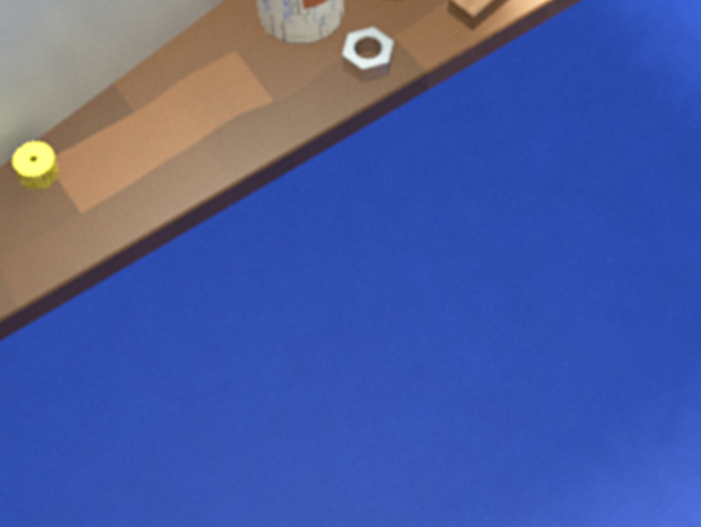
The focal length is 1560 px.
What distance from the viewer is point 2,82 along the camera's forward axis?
1.201 m

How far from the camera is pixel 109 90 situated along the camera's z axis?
4.290 ft

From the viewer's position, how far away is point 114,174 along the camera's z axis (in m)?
1.266

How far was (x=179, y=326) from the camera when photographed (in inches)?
85.85

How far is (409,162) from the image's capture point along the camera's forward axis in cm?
231.0
